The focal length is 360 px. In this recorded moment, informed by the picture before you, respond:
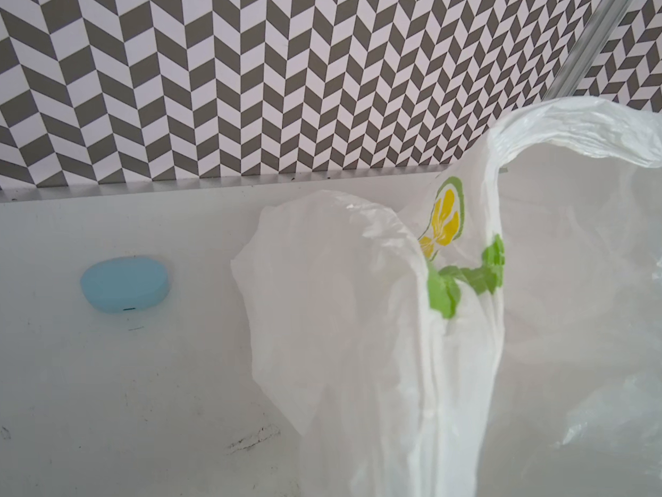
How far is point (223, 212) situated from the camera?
437 mm

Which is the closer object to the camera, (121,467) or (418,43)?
(121,467)

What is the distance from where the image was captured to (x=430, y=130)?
22.36 inches

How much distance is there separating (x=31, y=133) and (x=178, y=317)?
0.220m

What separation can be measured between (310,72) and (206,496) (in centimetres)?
40.2

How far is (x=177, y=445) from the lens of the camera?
280 millimetres

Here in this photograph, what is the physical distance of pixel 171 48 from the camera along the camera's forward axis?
14.73 inches

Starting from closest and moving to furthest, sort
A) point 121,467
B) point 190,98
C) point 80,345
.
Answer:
point 121,467 → point 80,345 → point 190,98

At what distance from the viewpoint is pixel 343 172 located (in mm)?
558

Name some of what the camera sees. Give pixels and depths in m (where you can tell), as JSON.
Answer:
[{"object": "light-blue blob", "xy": [125, 283], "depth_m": 0.338}, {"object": "plastic bag", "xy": [567, 366]}]

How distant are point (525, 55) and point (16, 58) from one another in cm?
60.9

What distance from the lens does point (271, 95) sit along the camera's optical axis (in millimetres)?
438

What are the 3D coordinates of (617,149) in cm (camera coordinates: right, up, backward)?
(14.0, 4.6, -15.5)

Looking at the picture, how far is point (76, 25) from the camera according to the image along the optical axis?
343mm

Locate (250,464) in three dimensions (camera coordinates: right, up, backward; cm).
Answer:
(-6.0, -15.6, -27.9)

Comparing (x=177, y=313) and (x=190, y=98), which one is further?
(x=190, y=98)

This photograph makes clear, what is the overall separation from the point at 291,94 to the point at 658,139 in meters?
0.376

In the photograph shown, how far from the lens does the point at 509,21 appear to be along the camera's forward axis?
475mm
